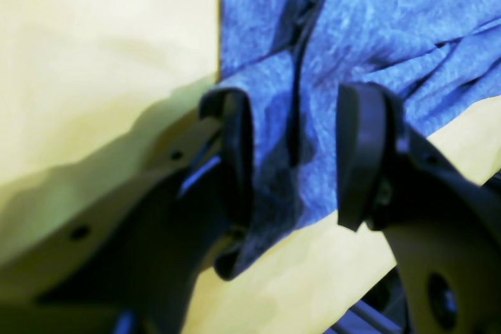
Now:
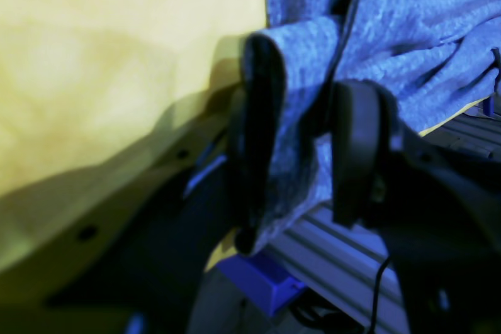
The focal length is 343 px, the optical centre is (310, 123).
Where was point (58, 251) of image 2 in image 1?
on the gripper
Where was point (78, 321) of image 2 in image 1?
on the gripper
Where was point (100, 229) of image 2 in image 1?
on the gripper
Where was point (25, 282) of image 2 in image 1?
on the gripper
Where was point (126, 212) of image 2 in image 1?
on the gripper
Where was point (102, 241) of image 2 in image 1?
on the gripper
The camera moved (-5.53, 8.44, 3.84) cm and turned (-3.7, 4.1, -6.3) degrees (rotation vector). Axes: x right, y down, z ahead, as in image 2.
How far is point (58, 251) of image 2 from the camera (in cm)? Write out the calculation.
In image 1: it moves with the camera, so can't triangulate
Estimated depth: about 5.5 cm
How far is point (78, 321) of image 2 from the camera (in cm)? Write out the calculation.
In image 1: it moves with the camera, so can't triangulate
Estimated depth: about 4.1 cm
